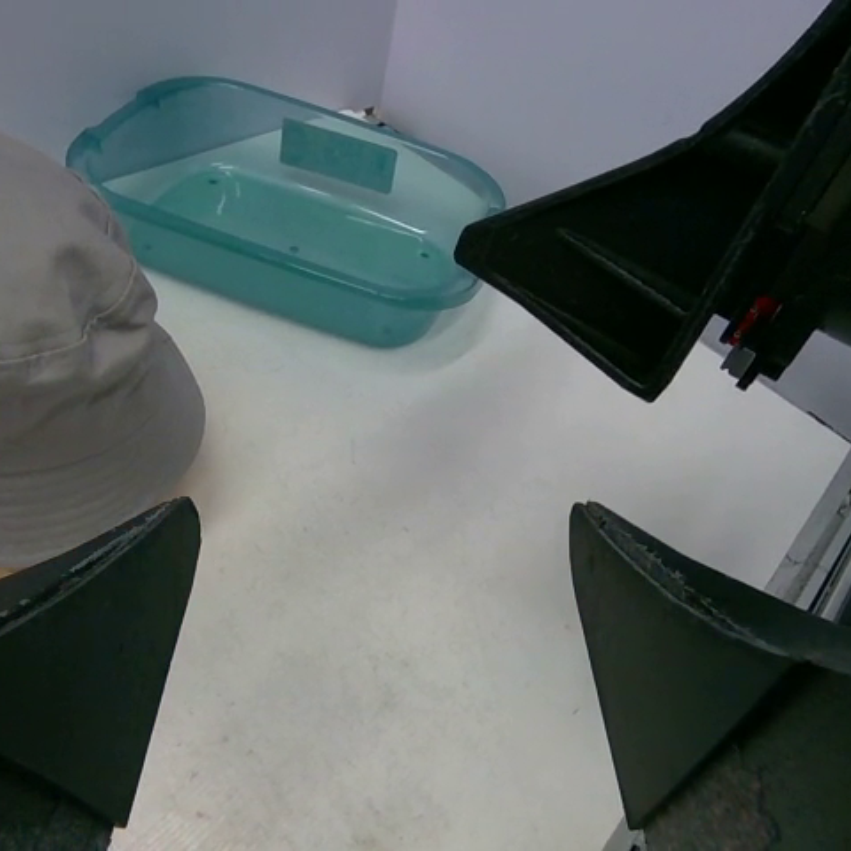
Q: Please estimate how far the grey brim lies ahead of the gripper tips along its pointing axis. Tell me briefly.
A: 100 millimetres forward.
Q: On which side, left or right, of the fingers is the grey brim? Tell me briefly.
A: Going by the photo, left.
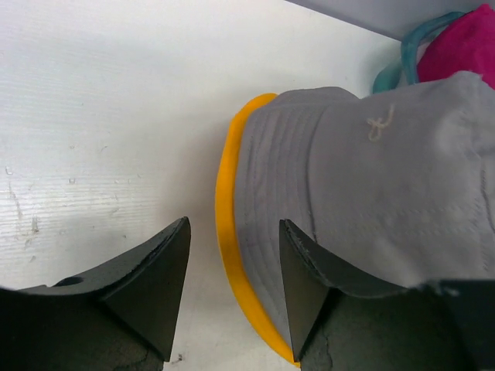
Q: Please estimate how far the grey hat lies ahead of the gripper tips along its pointing axis. Tell me briefly.
A: 20 millimetres forward.
Q: On which side, left or right, of the fingers is the grey hat? Tell me briefly.
A: Going by the photo, right.
